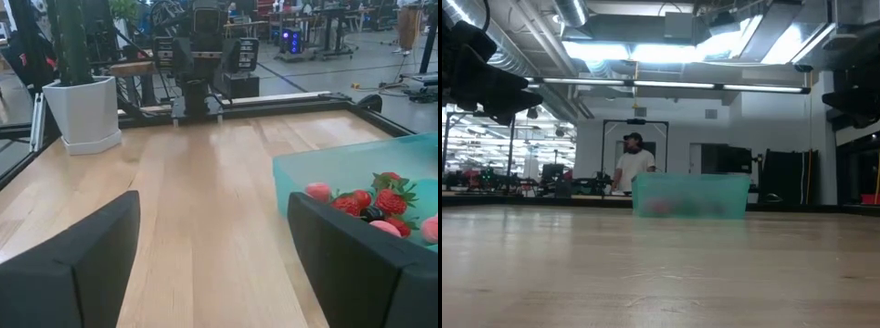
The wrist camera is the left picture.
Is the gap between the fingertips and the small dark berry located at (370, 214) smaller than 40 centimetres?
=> yes
